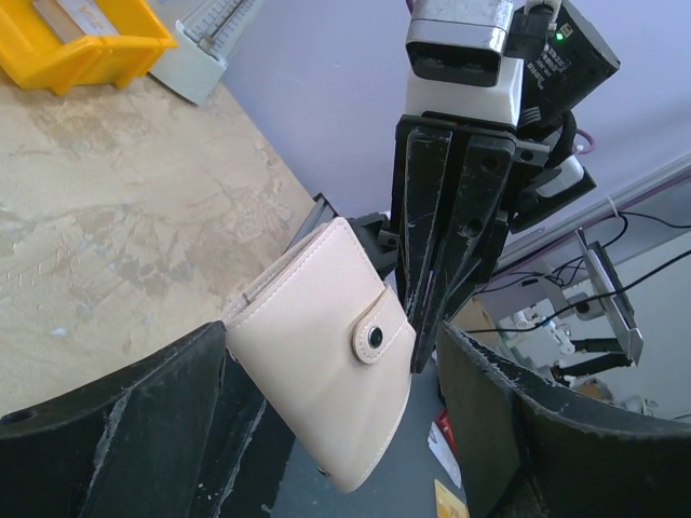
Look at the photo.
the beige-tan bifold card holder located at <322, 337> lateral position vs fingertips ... 0.004 m to the left
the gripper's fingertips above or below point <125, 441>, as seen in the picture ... above
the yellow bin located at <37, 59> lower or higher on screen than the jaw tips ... higher
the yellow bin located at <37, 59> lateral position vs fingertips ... 0.246 m to the left
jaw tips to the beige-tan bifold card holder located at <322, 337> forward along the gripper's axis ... 0.010 m
